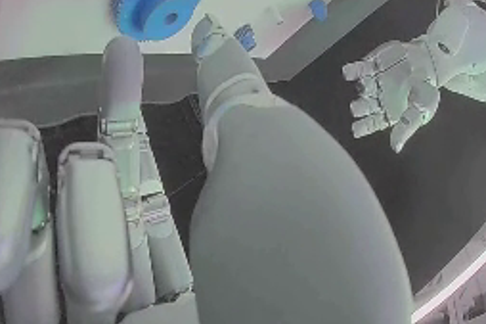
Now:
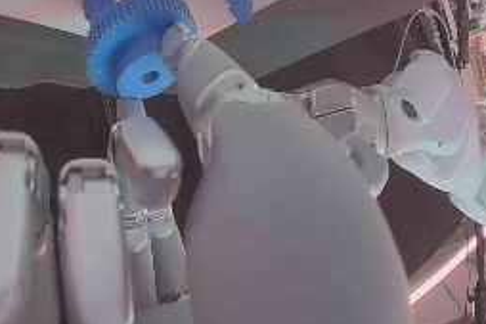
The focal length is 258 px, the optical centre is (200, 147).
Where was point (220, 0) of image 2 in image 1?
[305, 8]
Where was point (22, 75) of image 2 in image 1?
[178, 93]
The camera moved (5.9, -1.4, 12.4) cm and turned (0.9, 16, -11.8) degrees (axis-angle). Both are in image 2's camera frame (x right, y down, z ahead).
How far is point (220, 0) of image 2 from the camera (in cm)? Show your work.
In image 1: (305, 8)
Lens distortion: too large to triangulate
Depth ≈ 22.9 cm
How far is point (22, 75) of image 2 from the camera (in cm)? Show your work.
In image 1: (178, 93)
Lens distortion: too large to triangulate
Depth ≈ 21.3 cm
